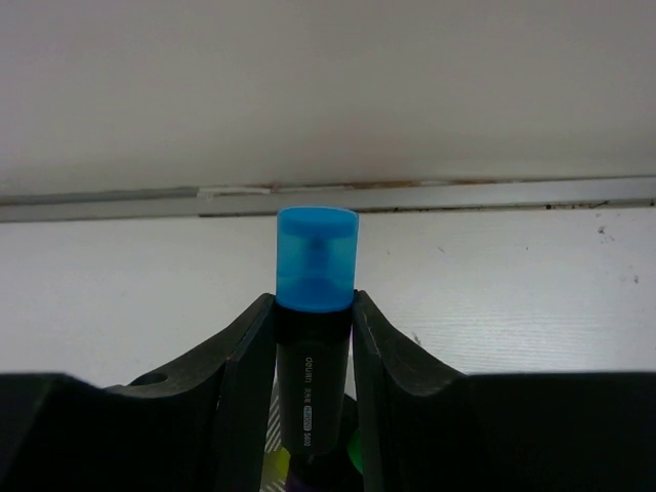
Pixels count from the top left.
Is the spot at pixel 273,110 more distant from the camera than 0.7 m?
no
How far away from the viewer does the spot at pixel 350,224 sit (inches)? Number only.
5.1
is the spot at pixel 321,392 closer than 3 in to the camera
no
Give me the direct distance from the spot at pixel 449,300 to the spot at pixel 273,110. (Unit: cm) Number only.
20.9
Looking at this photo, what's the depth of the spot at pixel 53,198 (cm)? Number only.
46.6
